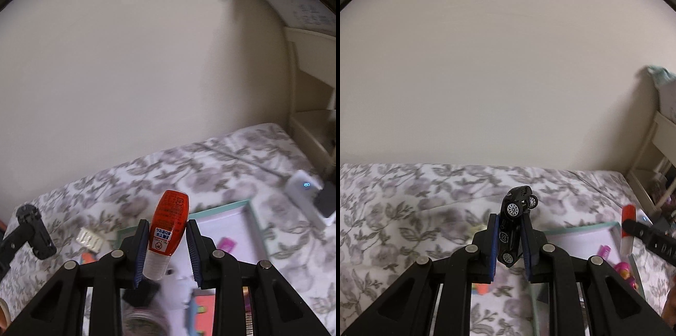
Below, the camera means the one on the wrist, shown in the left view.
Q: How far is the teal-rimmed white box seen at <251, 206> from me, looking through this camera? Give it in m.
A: about 0.213 meters
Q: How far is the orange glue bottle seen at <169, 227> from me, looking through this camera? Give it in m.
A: about 0.113 meters
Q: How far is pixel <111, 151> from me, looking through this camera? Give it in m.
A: about 0.435 meters
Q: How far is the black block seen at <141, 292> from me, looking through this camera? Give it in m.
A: about 0.170 meters
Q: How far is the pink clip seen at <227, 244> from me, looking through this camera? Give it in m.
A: about 0.202 meters
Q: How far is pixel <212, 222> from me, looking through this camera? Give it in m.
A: about 0.243 meters
